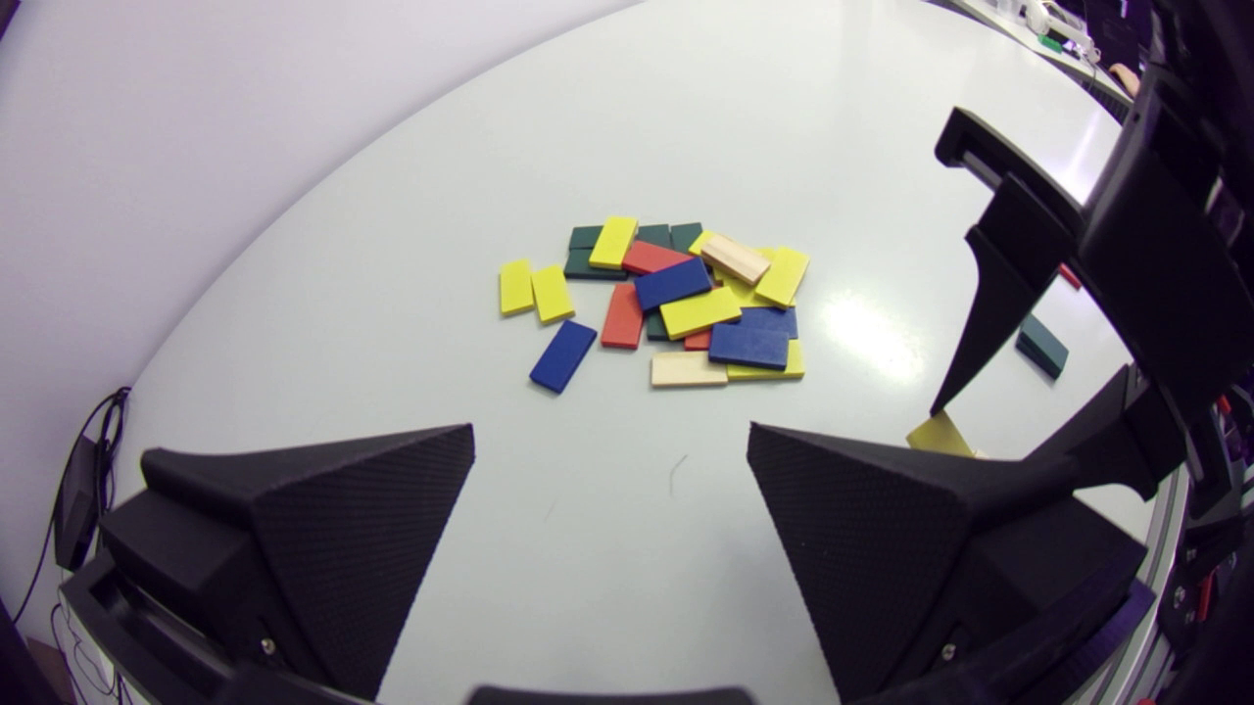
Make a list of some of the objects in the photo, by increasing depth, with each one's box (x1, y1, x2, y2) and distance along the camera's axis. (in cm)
blue wooden block: [708, 323, 790, 370]; 22.9 cm
blue wooden block: [730, 306, 798, 339]; 24.0 cm
beige wooden block: [699, 234, 771, 284]; 25.0 cm
blue wooden block: [635, 258, 712, 311]; 25.1 cm
red wooden block: [601, 283, 644, 350]; 25.5 cm
blue wooden block: [530, 320, 597, 394]; 25.7 cm
red wooden block: [622, 240, 693, 274]; 27.5 cm
dark green wooden block: [563, 249, 629, 281]; 28.8 cm
dark green wooden block: [568, 225, 602, 249]; 30.3 cm

